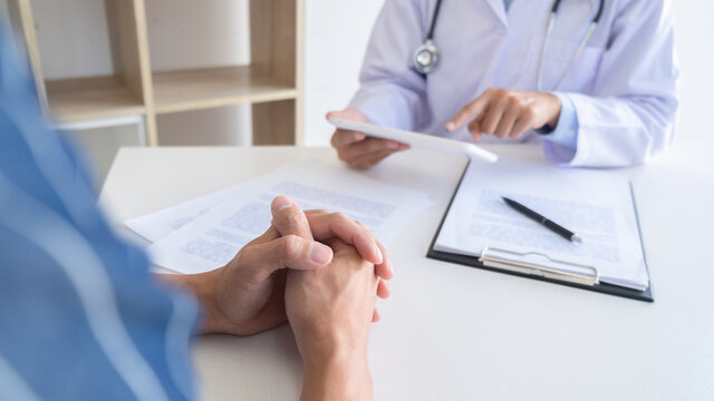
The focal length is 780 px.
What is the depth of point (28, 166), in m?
0.354
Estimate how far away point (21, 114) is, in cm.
35.4
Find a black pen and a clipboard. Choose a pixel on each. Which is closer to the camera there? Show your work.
Black pen: pixel (543, 221), depth ≈ 85.2 cm
Clipboard: pixel (540, 270), depth ≈ 77.3 cm
Depths: 77.3 < 85.2
Answer: clipboard
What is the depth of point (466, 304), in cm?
72.9
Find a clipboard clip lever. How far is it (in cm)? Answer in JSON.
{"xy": [539, 266], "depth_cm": 77.1}
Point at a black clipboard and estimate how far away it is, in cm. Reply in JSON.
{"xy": [589, 287], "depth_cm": 75.6}
